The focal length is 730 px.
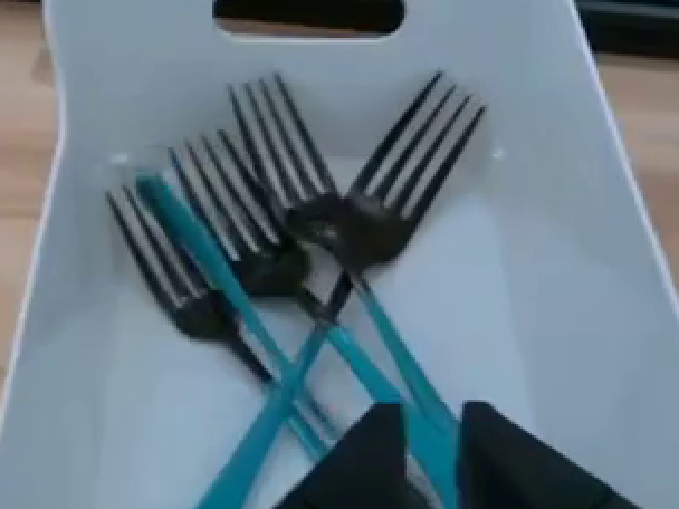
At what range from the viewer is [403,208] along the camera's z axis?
23.6 centimetres

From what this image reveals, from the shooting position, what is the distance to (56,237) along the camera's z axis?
0.183 m

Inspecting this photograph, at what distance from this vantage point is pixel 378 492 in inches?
2.86

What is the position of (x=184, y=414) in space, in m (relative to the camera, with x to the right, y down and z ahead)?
(-0.044, 0.046, 0.207)

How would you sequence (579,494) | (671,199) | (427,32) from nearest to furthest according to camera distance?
1. (579,494)
2. (427,32)
3. (671,199)

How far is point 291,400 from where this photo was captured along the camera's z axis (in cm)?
20.4

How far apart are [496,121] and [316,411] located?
4.21 inches

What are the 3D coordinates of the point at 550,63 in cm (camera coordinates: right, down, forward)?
(5.8, -5.2, 20.1)

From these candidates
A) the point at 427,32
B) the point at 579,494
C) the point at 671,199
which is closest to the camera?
the point at 579,494

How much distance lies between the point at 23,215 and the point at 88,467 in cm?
9.9

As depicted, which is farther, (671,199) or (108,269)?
(671,199)

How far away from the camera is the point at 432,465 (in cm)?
18.9

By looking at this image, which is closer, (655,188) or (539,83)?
(539,83)

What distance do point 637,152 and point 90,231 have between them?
198mm

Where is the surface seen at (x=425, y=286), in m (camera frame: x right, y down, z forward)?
(0.028, 0.011, 0.231)

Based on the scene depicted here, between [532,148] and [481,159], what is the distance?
2.7 cm

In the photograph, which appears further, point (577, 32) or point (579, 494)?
point (577, 32)

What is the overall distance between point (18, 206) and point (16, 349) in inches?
4.35

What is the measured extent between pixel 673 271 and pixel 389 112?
0.361ft

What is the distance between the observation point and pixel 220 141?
240mm

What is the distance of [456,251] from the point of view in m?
0.239

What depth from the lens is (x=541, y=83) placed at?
0.674 ft

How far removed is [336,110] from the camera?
0.793 feet
